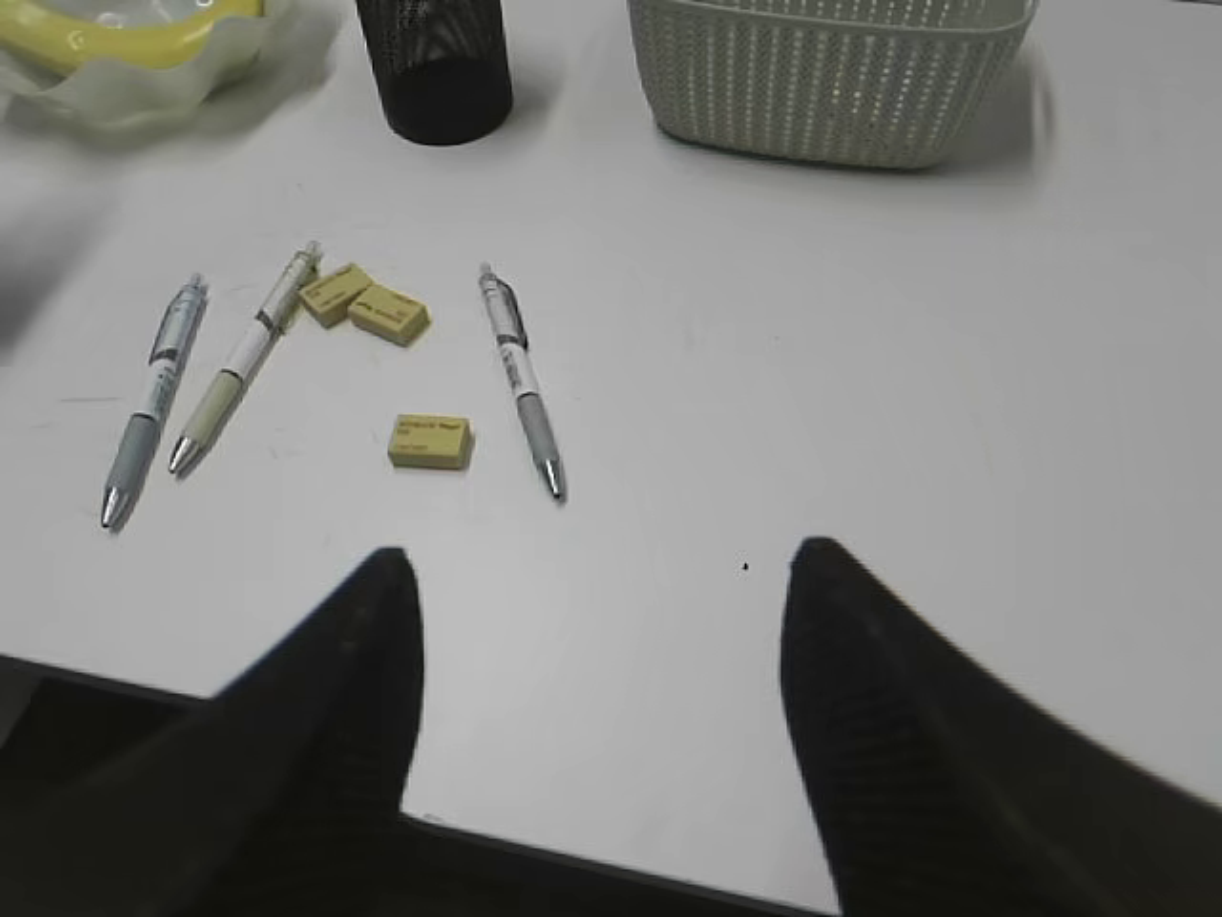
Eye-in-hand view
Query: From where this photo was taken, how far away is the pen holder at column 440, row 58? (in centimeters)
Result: about 47.9 centimeters
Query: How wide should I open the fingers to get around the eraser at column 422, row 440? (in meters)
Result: about 0.021 meters
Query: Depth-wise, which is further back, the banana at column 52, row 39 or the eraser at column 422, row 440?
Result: the banana
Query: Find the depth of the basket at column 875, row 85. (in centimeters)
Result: about 44.6 centimeters
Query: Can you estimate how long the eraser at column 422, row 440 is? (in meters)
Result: about 0.033 meters
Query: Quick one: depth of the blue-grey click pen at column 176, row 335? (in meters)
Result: about 0.430 meters
